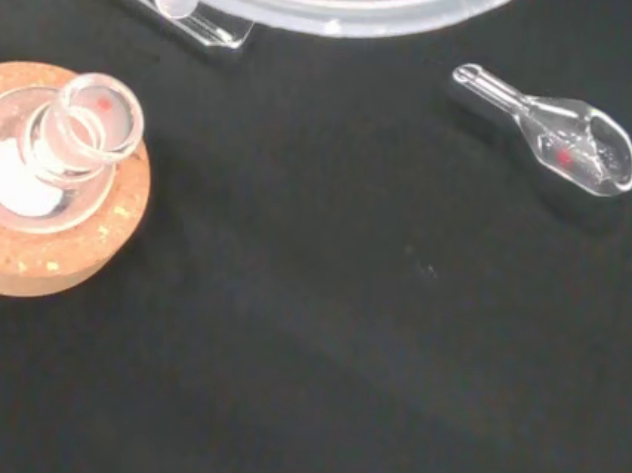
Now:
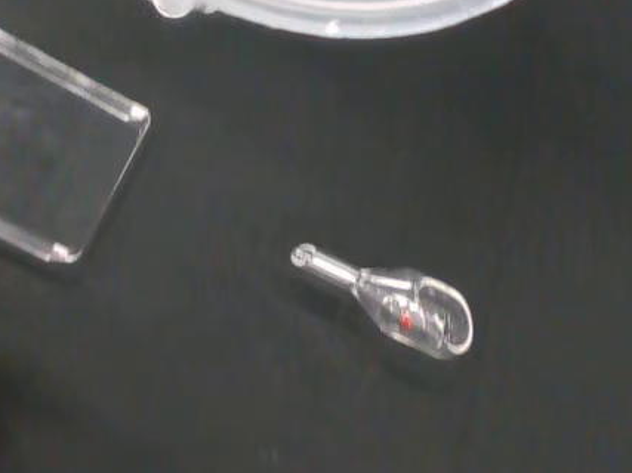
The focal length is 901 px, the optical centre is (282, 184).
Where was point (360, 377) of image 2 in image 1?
[517, 206]
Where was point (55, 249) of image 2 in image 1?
[216, 34]
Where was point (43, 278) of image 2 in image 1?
[204, 62]
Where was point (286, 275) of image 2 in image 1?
[446, 93]
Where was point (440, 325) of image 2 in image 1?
[601, 163]
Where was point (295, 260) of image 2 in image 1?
[457, 78]
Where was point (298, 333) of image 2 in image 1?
[456, 153]
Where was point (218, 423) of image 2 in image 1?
[376, 231]
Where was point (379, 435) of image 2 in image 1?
[535, 265]
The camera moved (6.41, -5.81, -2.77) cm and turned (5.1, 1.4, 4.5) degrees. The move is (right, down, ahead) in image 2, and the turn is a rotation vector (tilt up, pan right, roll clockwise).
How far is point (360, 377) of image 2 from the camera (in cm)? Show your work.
In image 1: (517, 206)
Lens distortion: small
Corrected for the turn = (517, 206) rotated by (-5.1, -1.4, -4.5) degrees = (499, 268)
Parallax in x = 499 - 360 = 139 px
Pixels from centre = 499 - 282 = 217 px
Depth = (focal length * move right - pixels from centre * move ahead) / parallax = (901 * 6.41 - 217 * (-2.77)) / 139 = (5775.41 - (-601.09)) / 139 = 6376.5 / 139 = 45.9 cm
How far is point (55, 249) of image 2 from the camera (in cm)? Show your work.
In image 1: (216, 34)
Lens distortion: small
Corrected for the turn = (216, 34) rotated by (-5.1, -1.4, -4.5) degrees = (186, 122)
Parallax in x = 186 - 55 = 131 px
Pixels from centre = 186 - 282 = -96 px
Depth = (focal length * move right - pixels from centre * move ahead) / parallax = (901 * 6.41 - (-96) * (-2.77)) / 131 = (5775.41 - 265.92) / 131 = 5509.49 / 131 = 42.1 cm
